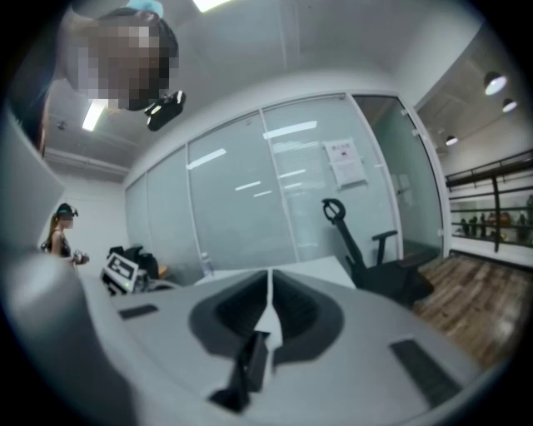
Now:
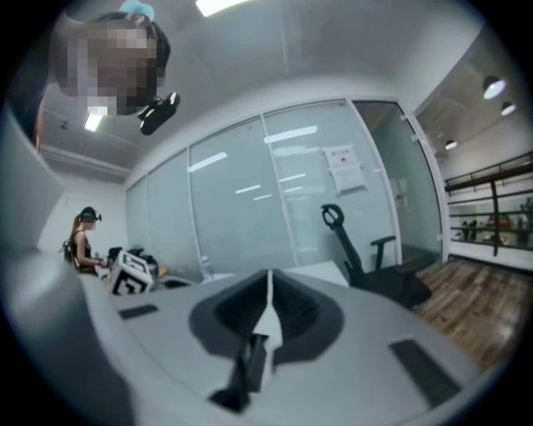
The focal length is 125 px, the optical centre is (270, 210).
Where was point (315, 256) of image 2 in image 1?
[316, 252]
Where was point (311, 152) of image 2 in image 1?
[311, 147]
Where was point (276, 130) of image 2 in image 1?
[275, 125]
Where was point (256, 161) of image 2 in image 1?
[256, 157]
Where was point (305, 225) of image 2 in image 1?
[305, 220]
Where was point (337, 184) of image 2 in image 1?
[338, 178]
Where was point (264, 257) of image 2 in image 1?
[265, 253]
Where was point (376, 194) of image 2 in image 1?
[376, 189]
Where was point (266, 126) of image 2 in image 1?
[265, 122]
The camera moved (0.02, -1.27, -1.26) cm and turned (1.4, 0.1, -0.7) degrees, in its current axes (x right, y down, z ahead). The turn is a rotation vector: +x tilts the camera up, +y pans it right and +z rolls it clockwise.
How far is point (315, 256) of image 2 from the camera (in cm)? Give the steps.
Match in image 1: (316, 252)
Lens distortion: small
Corrected for the turn = (316, 252) rotated by (-1.4, -0.1, 0.7) degrees = (316, 256)
Parallax in x = 316 - 315 = 1 px, too small to triangulate
Estimated depth ~ 111.1 cm
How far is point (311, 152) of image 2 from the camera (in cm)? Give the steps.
Match in image 1: (311, 147)
Lens distortion: too large to triangulate
Estimated depth ~ 117.3 cm
